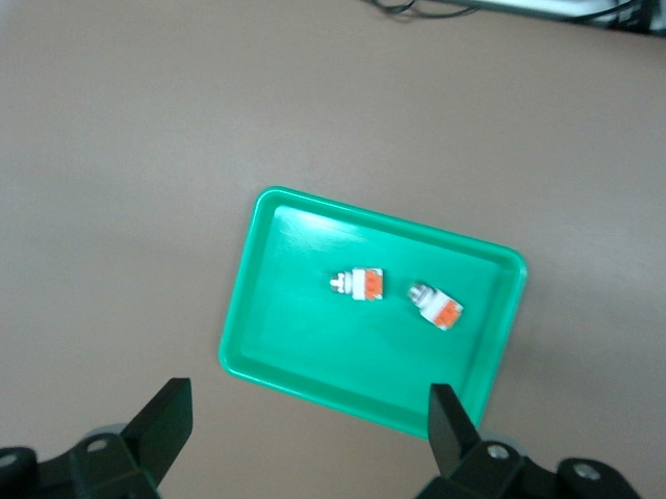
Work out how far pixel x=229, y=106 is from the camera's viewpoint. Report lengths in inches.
20.6 inches

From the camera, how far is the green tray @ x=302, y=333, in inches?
20.9 inches

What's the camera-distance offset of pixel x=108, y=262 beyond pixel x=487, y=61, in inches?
3.0 inches

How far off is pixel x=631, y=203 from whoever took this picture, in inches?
18.5 inches

